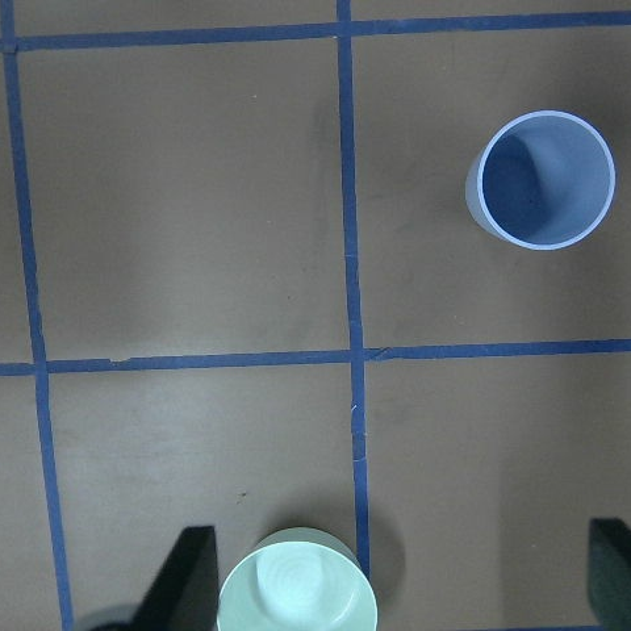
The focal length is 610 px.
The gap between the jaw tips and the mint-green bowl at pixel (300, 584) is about 14.7in.
